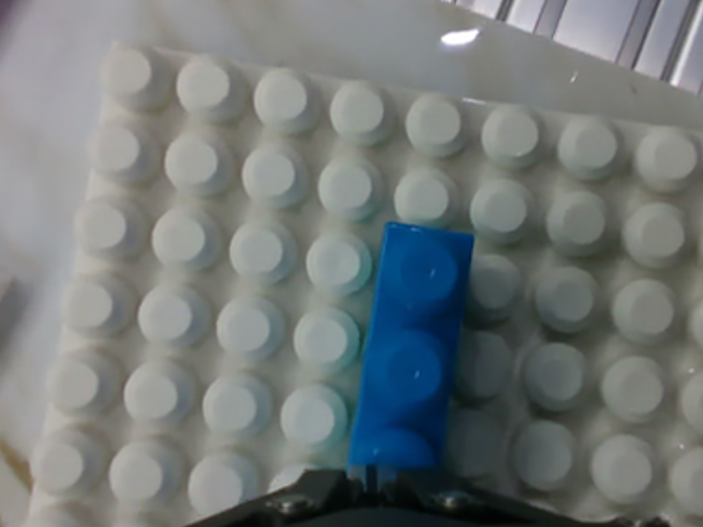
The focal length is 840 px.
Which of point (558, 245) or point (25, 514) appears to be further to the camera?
point (25, 514)

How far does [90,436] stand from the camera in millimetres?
350

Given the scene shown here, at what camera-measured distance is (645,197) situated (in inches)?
13.51

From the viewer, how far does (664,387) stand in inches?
13.45

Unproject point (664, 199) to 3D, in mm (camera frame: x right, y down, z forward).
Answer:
(129, -27, 342)

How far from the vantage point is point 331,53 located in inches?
15.09

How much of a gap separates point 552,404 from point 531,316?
36 mm

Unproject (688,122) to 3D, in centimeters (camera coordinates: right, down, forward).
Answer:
(15.3, -6.4, 37.6)

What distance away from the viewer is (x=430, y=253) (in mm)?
276

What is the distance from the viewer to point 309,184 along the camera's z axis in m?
0.350

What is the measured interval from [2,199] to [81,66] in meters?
0.069

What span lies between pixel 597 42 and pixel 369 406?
0.687 feet

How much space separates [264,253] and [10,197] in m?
0.128

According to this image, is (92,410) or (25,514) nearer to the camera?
(92,410)

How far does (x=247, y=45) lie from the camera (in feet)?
1.263

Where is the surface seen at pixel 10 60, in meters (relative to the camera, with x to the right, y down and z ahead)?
(-0.154, -0.092, 0.390)

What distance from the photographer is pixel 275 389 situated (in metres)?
0.347

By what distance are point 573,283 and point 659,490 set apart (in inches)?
3.59

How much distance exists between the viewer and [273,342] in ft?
1.129

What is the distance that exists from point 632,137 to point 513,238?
0.213 ft

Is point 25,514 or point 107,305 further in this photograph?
point 25,514
